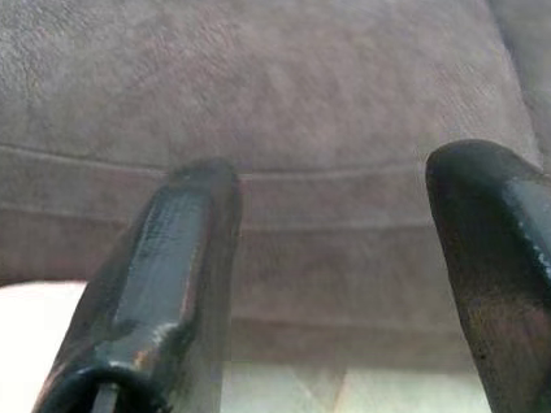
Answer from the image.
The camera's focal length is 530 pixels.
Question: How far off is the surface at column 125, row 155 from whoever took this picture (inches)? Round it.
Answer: 12

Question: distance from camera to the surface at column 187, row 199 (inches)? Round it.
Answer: 3

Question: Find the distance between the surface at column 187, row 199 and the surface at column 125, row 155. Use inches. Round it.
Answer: 10

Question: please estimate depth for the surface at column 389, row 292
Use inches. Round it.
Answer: 16

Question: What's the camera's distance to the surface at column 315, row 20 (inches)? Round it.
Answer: 13

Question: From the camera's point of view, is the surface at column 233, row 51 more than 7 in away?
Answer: yep

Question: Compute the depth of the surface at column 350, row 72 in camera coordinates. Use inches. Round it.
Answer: 13

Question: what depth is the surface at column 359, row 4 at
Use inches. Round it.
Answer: 14

